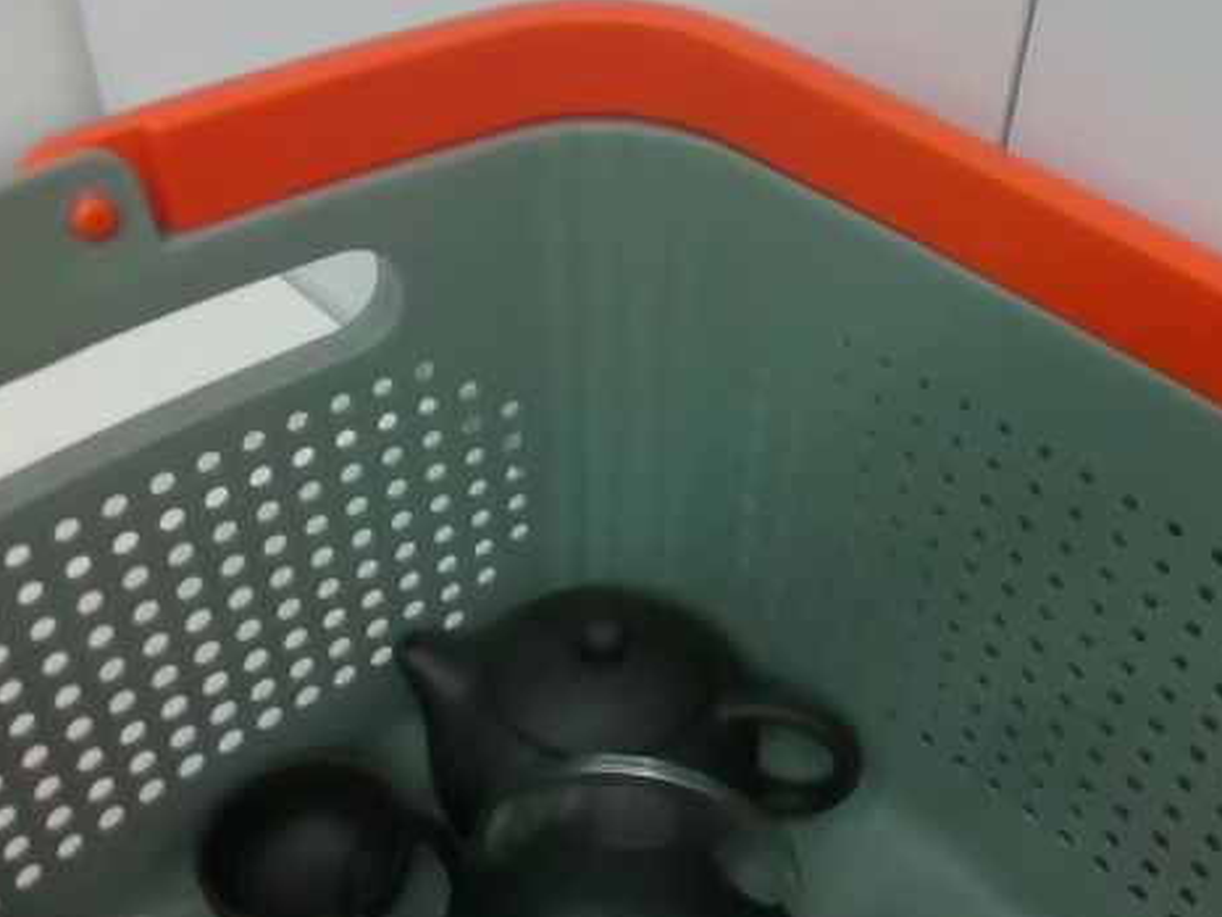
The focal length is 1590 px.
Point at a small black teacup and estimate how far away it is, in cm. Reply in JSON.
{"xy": [306, 852], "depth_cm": 38.7}
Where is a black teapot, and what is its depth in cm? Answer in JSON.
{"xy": [618, 700], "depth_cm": 37.9}
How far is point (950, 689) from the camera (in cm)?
38.2
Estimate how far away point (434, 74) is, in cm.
32.6
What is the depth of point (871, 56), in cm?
34.8
